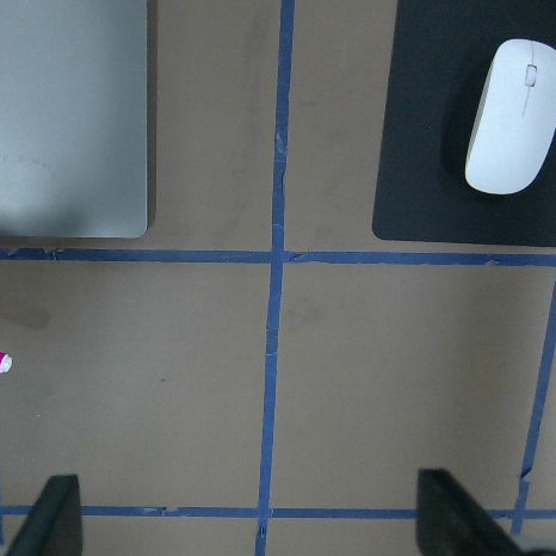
The end effector points straight at the mouse at pixel (520, 99) after shifting 0.220 m to the right and 0.172 m up.
Along the gripper's pointing direction, the mouse at pixel (520, 99) lies ahead of the fingertips by 0.260 m.
